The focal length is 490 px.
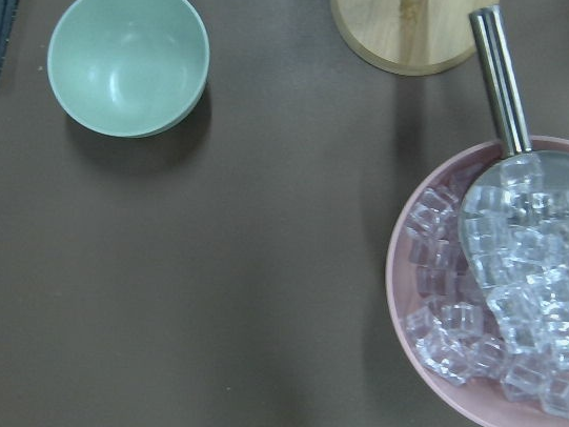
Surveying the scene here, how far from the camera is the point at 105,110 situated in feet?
1.387

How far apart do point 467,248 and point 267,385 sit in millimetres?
202

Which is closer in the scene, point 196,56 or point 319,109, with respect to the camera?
point 196,56

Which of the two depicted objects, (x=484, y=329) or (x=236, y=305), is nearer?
(x=484, y=329)

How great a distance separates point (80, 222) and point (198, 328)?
144 mm

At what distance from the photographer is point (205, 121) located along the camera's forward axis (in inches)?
17.38

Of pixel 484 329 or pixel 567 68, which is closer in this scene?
pixel 484 329

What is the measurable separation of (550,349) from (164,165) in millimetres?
334

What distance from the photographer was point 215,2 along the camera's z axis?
0.452m

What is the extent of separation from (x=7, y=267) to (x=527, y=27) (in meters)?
0.518

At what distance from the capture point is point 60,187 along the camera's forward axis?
0.438 metres

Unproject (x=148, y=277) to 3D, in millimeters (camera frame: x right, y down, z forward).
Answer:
(-120, 56, 429)

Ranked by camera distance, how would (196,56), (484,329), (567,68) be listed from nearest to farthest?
1. (484,329)
2. (196,56)
3. (567,68)

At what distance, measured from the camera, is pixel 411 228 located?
374 mm

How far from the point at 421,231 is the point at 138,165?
0.252 m

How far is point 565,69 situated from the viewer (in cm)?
44.0

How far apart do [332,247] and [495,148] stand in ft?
0.514

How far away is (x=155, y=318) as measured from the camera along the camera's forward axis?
42.6cm

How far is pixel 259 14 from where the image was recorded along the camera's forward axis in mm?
450

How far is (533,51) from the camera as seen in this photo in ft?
1.450

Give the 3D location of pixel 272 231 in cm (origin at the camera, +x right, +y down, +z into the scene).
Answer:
(-1.0, 1.6, 43.1)

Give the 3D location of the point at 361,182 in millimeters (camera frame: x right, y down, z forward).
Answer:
(68, -28, 433)

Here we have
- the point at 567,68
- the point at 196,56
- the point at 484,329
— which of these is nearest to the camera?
the point at 484,329
